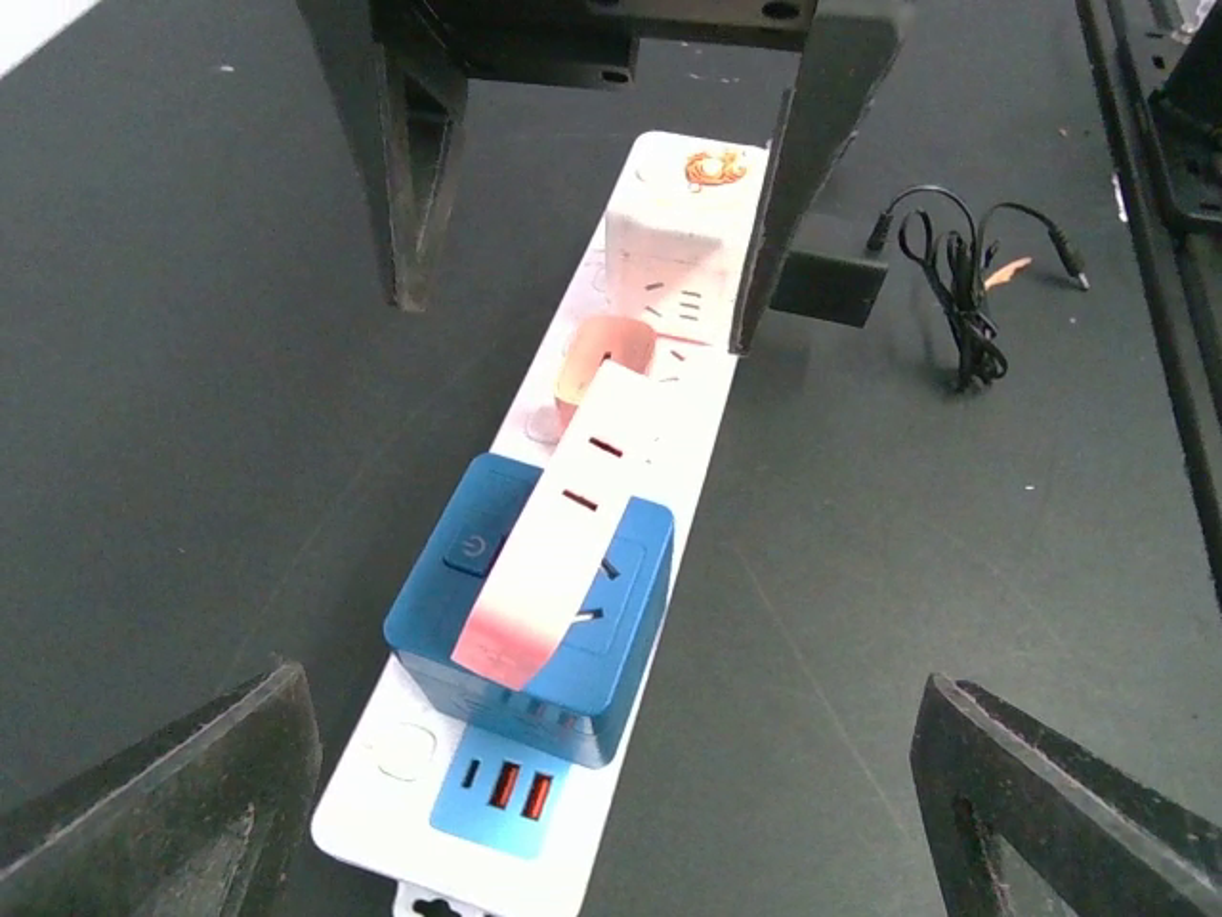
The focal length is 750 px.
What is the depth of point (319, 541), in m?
0.296
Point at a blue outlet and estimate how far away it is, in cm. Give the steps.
Location: (503, 788)
Opposite edges: (448, 775), (551, 811)
Span in pixels = √((551 − 448)² + (811 − 775)²) = 109 px
Physical span ≈ 3.1 cm
Depth = focal length × physical span ÷ span in pixels = 750 × 3.1 ÷ 109 = 21.3 cm
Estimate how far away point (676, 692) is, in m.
0.260
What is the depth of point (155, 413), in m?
0.333
